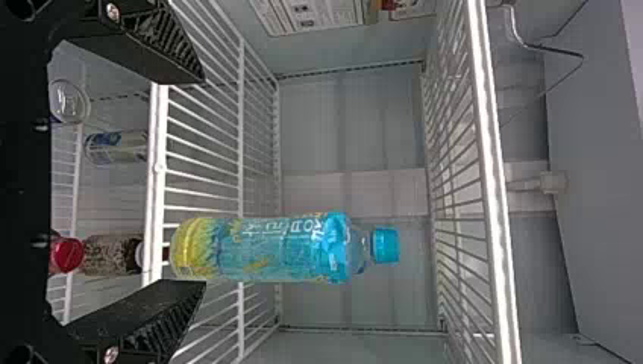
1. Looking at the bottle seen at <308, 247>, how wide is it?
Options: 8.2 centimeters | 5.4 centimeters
5.4 centimeters
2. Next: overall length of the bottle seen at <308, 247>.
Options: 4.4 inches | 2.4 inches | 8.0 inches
8.0 inches
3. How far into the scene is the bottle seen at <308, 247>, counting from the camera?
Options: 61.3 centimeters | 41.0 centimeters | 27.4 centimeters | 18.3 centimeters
27.4 centimeters
